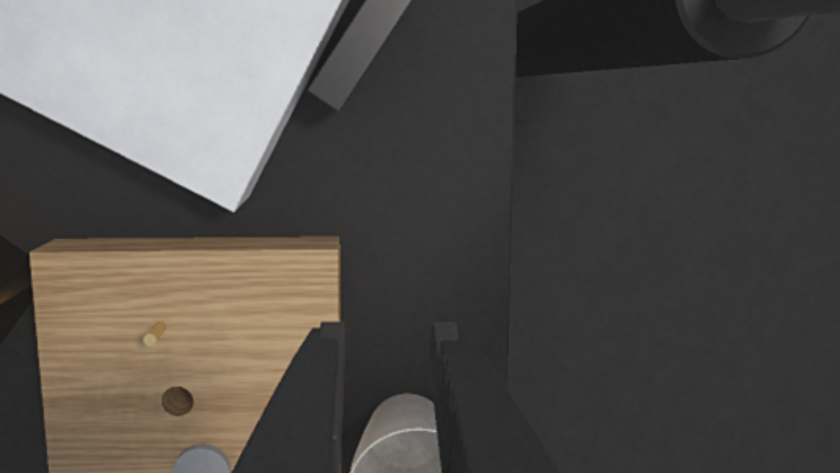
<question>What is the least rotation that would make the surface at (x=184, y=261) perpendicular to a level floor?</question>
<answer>Around 90°</answer>
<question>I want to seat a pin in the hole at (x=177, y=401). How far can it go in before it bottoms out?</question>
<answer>Around 2.5 centimetres</answer>
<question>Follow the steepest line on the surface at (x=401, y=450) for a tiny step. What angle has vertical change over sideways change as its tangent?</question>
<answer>Around 0°</answer>
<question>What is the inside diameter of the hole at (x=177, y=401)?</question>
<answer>Around 2.0 centimetres</answer>
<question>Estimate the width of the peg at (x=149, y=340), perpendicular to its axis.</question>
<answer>Around 0.7 centimetres</answer>
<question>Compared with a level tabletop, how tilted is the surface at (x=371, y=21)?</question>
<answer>Around 0°</answer>
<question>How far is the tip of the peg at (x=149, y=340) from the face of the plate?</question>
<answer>Around 2.2 centimetres</answer>
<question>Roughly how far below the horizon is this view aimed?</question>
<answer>Around 76°</answer>
